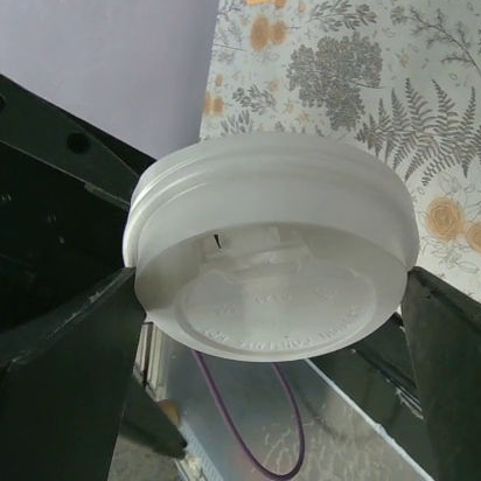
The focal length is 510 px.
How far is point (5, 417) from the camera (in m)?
0.068
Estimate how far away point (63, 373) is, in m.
0.087
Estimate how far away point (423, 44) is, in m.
0.473
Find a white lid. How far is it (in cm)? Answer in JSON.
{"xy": [272, 235], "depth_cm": 11.9}
